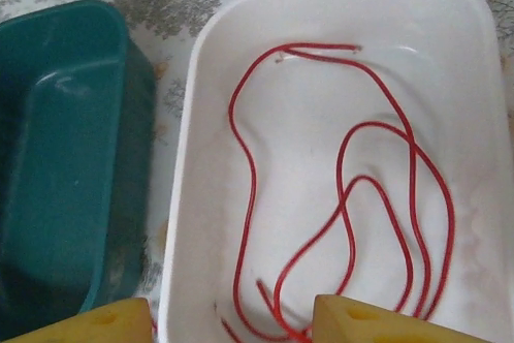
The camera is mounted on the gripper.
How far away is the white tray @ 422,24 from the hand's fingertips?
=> Roughly 22.2 cm.
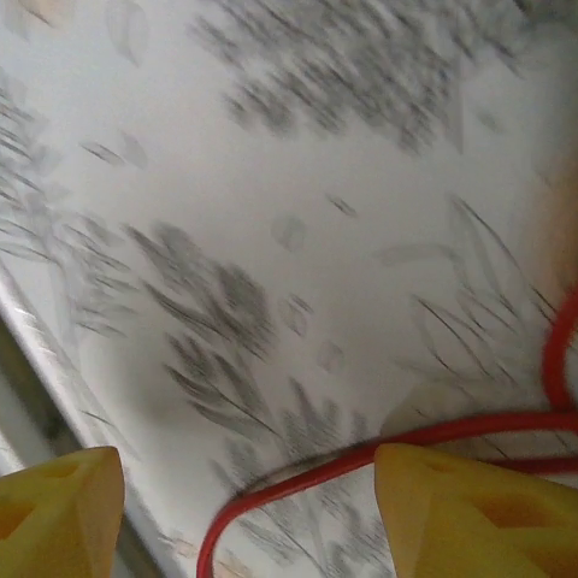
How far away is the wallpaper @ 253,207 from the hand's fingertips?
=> Roughly 5.1 cm.
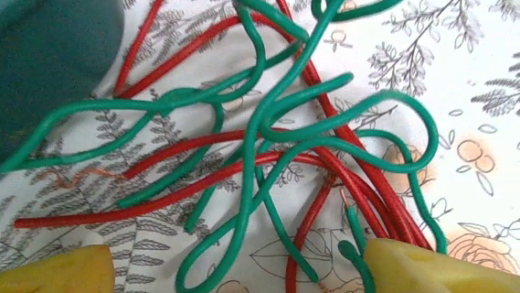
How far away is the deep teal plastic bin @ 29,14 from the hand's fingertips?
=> Roughly 7.7 cm.
